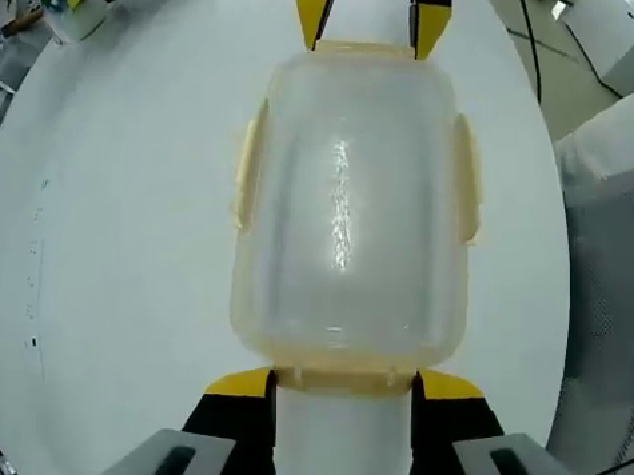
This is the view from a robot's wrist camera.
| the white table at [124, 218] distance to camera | 220 millimetres |
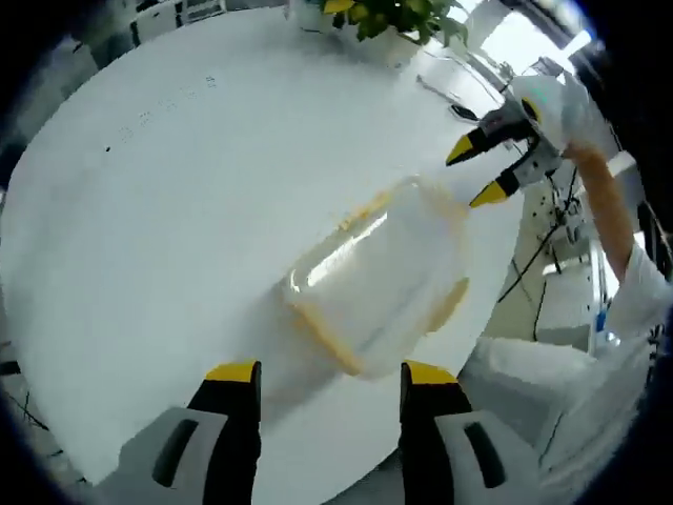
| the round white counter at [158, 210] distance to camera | 186 millimetres |
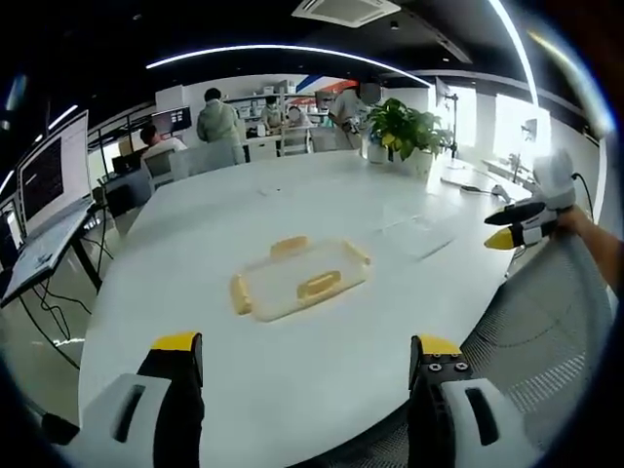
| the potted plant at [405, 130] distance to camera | 671 millimetres |
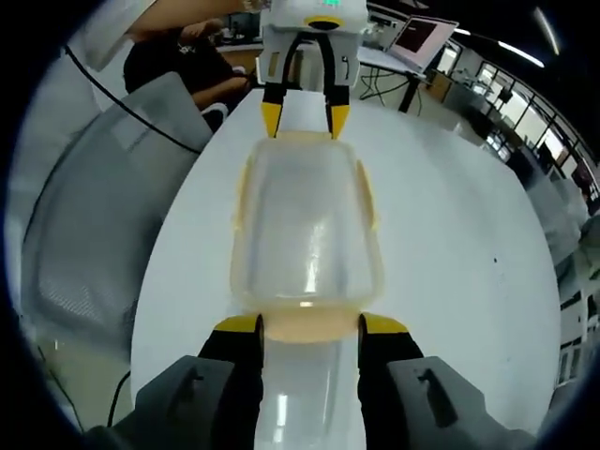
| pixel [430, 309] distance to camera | 211 millimetres |
